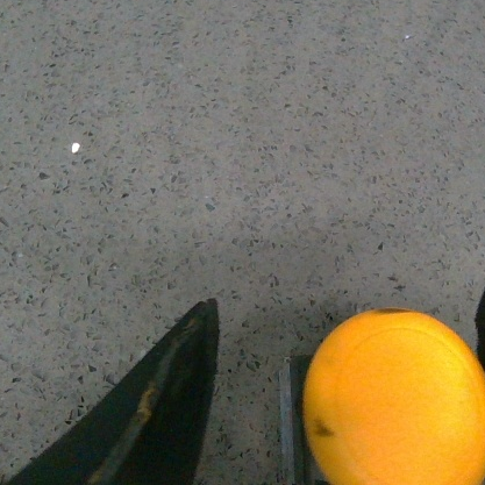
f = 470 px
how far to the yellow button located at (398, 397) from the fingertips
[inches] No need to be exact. ~1 in
